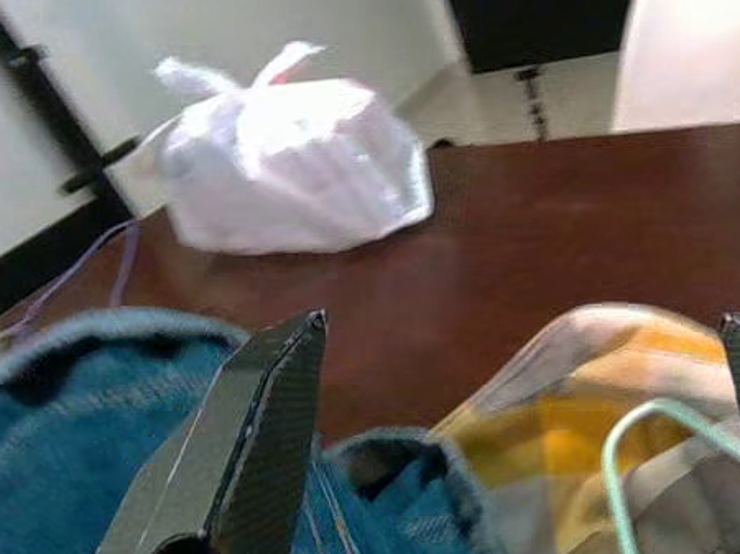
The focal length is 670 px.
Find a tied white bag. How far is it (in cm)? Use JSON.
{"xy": [270, 166], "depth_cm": 51.5}
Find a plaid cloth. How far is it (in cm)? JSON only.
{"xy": [530, 433], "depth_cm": 25.7}
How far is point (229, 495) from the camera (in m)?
0.069
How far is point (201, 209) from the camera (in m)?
0.572
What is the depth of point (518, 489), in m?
0.243
